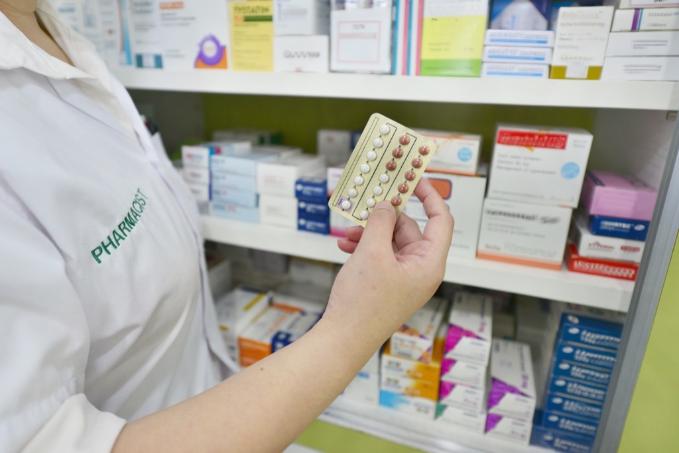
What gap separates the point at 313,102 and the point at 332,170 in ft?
1.38

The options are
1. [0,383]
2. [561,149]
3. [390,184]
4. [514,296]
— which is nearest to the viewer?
[0,383]

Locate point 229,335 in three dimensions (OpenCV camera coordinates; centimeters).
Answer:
(-26, 26, 104)

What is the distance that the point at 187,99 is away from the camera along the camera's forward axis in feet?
4.47

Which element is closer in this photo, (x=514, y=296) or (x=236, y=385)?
(x=236, y=385)

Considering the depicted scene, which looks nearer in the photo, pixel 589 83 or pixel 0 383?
pixel 0 383

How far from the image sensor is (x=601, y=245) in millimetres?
762

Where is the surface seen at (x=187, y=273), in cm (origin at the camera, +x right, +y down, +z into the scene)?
(-23, 7, 67)

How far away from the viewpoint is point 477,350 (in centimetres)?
85

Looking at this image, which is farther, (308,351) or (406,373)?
(406,373)

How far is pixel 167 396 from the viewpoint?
0.71m

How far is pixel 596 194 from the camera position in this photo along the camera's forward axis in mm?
751

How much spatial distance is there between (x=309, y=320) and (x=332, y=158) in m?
0.42

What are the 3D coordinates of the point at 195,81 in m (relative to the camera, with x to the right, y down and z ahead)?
(-0.30, -0.30, 0.92)

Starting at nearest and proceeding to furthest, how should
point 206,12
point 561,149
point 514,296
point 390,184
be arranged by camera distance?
point 390,184 → point 561,149 → point 206,12 → point 514,296

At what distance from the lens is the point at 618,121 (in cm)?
94

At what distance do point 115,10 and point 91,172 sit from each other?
629mm

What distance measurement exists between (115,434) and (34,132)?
329 mm

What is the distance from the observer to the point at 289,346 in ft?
1.46

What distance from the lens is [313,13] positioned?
2.71 feet

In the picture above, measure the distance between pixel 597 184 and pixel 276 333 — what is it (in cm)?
73

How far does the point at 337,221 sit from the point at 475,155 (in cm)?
31

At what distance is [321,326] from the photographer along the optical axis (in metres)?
0.45
